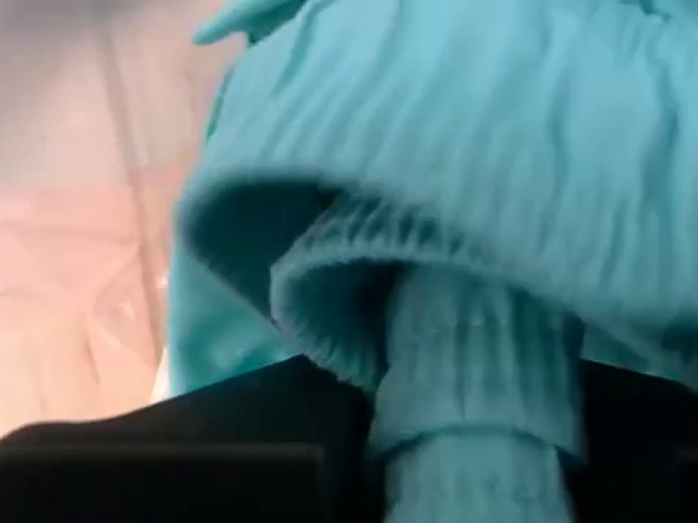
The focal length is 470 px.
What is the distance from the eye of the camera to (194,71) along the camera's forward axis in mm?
146

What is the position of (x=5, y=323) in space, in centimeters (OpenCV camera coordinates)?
(-12.0, 2.2, 17.2)

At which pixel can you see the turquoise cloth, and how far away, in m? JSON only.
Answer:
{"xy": [470, 362], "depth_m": 0.065}

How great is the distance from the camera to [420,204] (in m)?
0.076

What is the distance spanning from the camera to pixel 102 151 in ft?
0.505

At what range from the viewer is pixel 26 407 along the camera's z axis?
18.1cm

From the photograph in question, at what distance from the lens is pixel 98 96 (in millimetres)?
149

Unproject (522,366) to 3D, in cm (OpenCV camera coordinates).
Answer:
(2.4, 1.5, 6.4)

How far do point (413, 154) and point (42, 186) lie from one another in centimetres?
13.5

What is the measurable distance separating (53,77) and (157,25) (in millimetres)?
37

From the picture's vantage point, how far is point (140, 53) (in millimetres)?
145

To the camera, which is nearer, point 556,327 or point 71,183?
point 556,327

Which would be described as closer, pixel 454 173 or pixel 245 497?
pixel 245 497

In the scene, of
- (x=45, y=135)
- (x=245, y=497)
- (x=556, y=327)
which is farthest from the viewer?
(x=45, y=135)

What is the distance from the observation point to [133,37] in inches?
5.67

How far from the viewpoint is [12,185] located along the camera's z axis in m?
0.158

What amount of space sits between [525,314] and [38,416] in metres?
0.188

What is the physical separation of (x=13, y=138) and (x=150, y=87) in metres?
0.047
